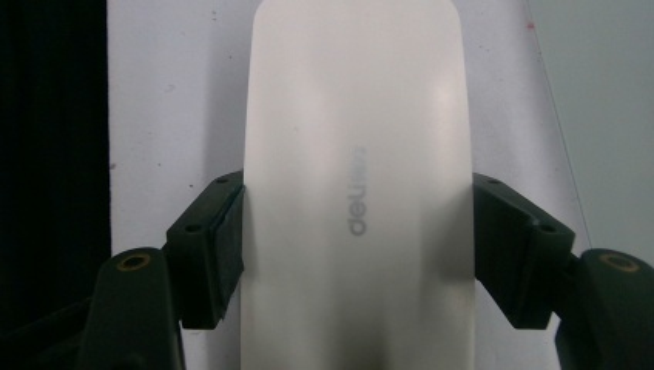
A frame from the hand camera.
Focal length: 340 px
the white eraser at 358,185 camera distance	0.085 m
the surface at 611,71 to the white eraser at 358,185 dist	0.127 m
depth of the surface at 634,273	0.060 m
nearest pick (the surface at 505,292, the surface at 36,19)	the surface at 505,292
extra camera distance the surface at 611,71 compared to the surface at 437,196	0.050 m
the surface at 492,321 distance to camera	0.129 m
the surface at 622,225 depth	0.132 m
